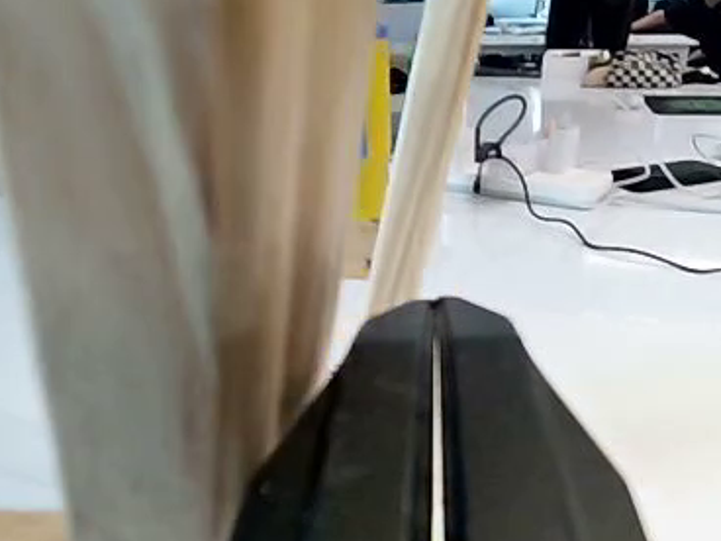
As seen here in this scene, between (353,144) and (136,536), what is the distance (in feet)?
0.207

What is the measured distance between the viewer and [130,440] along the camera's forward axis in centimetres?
7.7

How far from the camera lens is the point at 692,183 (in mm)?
757

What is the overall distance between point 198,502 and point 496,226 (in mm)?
606

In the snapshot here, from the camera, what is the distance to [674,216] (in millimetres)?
653

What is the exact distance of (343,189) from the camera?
90 mm

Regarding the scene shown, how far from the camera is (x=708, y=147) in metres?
0.940

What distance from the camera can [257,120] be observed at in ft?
0.234

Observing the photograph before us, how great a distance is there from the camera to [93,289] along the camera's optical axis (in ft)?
0.241

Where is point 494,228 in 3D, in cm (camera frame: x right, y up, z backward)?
(14.9, 4.7, -64.7)

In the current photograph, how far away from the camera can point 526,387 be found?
2.81 inches

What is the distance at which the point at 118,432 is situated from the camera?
7.7 centimetres

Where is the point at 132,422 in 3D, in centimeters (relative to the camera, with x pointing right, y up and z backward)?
(-2.8, -1.9, -7.7)

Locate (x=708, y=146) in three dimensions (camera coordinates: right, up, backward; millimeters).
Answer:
(581, 208, -956)
